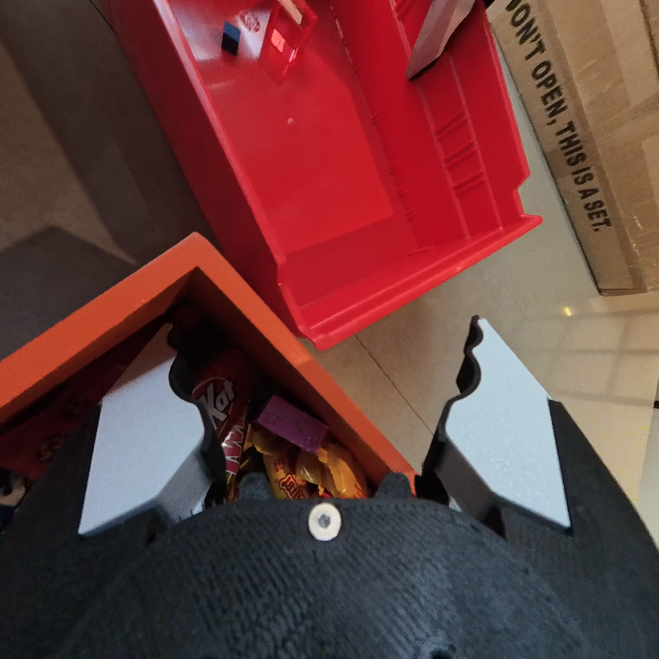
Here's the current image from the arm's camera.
Which is closer: the spot at pixel (60, 429), the spot at pixel (24, 246)? -> the spot at pixel (60, 429)
How far is the spot at pixel (217, 57) from where the picture was taken? -> It's 18.8 centimeters away.
Range to the spot at pixel (229, 357)? -> Looks like 14.7 centimeters.
Which of the spot at pixel (596, 169) and the spot at pixel (325, 225) is at the front, depth-wise? -> It's the spot at pixel (325, 225).
What depth would a depth sensor at the camera report for the spot at pixel (106, 473)? -> The camera is 6.2 centimeters from the spot at pixel (106, 473).
Could you tell me how far apart the spot at pixel (60, 429) and the spot at pixel (217, 57) really are? -> The distance is about 23.9 centimeters.
